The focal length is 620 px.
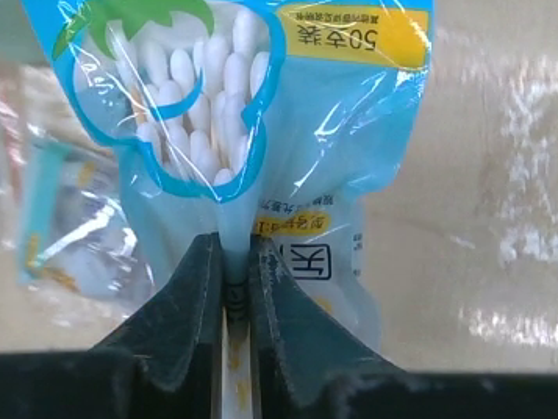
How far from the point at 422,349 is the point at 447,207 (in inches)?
2.43

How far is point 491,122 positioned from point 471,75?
0.068 feet

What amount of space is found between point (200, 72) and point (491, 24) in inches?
6.40

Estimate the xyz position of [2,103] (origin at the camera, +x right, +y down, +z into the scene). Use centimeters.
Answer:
(-13.2, -5.0, 28.3)

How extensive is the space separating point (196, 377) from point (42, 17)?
94mm

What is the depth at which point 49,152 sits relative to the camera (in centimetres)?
27.3

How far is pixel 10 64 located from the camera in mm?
283

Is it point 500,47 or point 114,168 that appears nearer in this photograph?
point 500,47

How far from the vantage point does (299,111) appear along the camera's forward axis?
0.446 feet

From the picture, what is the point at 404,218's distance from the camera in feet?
0.864

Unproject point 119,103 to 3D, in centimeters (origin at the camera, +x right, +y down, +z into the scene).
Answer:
(-3.5, -2.3, 13.4)

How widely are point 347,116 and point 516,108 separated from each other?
0.464ft

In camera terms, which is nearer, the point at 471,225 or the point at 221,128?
the point at 221,128

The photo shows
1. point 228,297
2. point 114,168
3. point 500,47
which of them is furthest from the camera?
point 114,168

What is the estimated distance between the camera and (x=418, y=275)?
265mm

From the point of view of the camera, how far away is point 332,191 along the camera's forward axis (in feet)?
0.469

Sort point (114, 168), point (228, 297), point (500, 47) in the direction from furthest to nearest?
point (114, 168) → point (500, 47) → point (228, 297)

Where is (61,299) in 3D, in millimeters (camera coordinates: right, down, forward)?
(-104, 43, 292)

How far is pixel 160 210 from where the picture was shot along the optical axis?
141 mm

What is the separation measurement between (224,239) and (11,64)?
0.203m

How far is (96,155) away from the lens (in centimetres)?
27.5

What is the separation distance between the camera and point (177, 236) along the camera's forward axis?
142 mm
